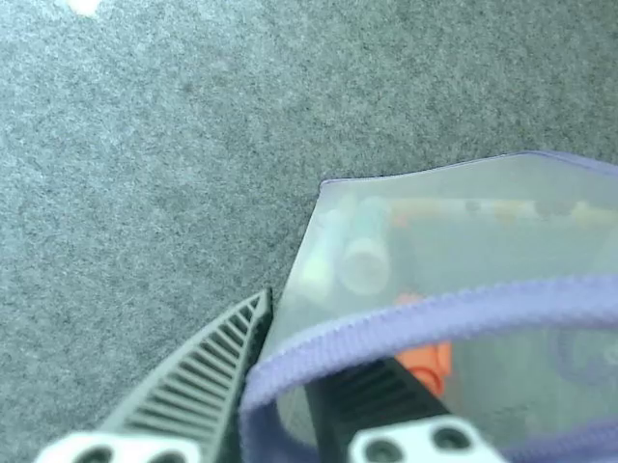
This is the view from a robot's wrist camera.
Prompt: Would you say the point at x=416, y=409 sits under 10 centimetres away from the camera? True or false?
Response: True.

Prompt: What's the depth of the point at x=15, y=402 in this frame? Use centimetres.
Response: It's roughly 23.3 centimetres from the lens.

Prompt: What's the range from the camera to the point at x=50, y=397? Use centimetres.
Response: Looks like 23.7 centimetres.

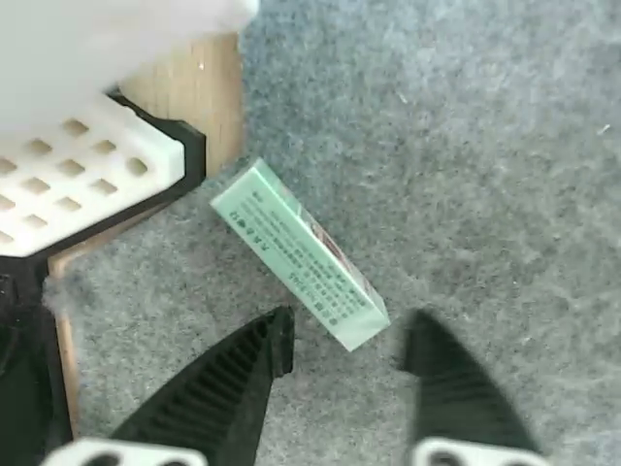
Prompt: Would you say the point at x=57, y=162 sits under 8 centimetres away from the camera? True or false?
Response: False.

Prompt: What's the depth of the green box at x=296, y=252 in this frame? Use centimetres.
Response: It's roughly 11.7 centimetres from the lens.

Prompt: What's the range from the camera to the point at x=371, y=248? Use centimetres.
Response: Looks like 13.3 centimetres.

